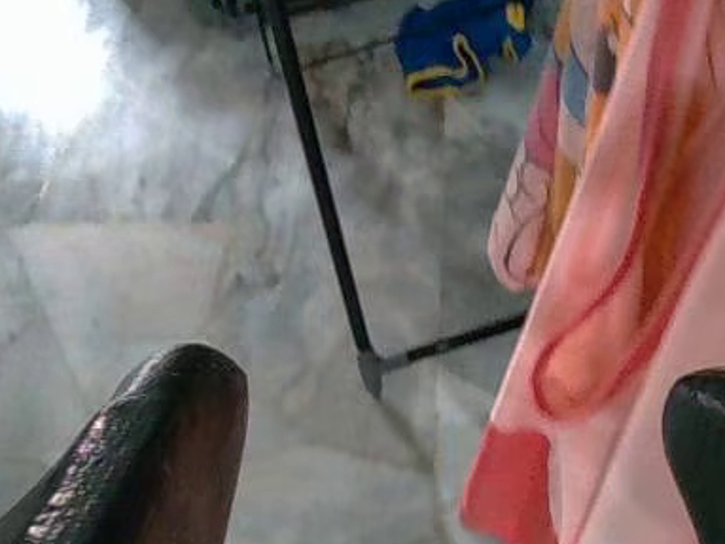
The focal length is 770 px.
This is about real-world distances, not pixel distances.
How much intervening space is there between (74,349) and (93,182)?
296 mm

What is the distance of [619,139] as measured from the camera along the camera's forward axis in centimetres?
28.6

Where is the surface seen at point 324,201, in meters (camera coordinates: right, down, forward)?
(-0.036, -0.068, 0.773)

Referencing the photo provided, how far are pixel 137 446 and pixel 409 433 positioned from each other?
0.800 m

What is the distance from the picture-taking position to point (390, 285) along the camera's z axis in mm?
980

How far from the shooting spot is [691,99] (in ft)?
0.858

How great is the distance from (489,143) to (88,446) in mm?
1097

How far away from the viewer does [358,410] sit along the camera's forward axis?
0.876 metres

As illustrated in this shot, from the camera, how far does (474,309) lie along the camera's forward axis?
37.13 inches

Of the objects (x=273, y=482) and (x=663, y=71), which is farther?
(x=273, y=482)

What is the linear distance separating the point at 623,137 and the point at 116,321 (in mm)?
826

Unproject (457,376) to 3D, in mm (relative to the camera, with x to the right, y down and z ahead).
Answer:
(111, 122, 888)

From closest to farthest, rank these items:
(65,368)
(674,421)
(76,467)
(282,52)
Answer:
(76,467) → (674,421) → (282,52) → (65,368)

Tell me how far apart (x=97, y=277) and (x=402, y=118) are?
19.41 inches

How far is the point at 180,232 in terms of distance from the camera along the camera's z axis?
108.1 centimetres

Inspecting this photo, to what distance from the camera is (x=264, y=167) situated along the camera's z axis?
1.145m

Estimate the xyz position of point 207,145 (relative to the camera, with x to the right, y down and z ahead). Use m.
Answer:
(-0.229, -0.187, 1.188)

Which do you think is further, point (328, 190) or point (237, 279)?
point (237, 279)

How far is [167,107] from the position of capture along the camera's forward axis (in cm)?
125.7

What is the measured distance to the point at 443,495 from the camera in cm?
80.2

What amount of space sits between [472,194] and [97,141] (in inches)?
22.90

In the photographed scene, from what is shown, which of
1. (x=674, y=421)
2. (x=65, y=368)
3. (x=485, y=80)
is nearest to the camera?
(x=674, y=421)

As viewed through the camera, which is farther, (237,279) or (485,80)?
(485,80)
